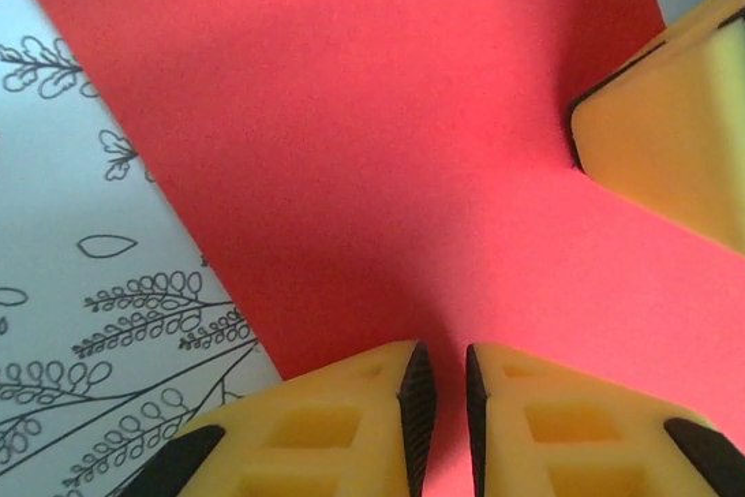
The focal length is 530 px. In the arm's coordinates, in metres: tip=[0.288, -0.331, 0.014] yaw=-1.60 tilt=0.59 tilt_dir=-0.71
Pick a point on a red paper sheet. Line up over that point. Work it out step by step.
Red paper sheet: pixel (339, 41)
Where the gripper would land: (440, 363)
Gap right in the image ≈ -0.018 m
Gap up in the image ≈ 0.056 m
Image right, in the arm's axes = (cos(yaw), sin(yaw)) = (cos(-1.60), sin(-1.60)) = (-0.029, -1.000)
Image up, in the arm's axes = (-sin(yaw), cos(yaw)) = (1.000, -0.029)
Move = gap right × image right + gap up × image up = -0.018 × (-0.029, -1.000) + 0.056 × (1.000, -0.029) = (0.057, 0.016) m
Goal = tip + move = (0.288, -0.331) + (0.057, 0.016) = (0.345, -0.315) m
Distance to move = √(0.057² + 0.016²) = 0.059 m
Lined up to begin with (within 0.02 m)? 0.059 ≥ 0.02, so no
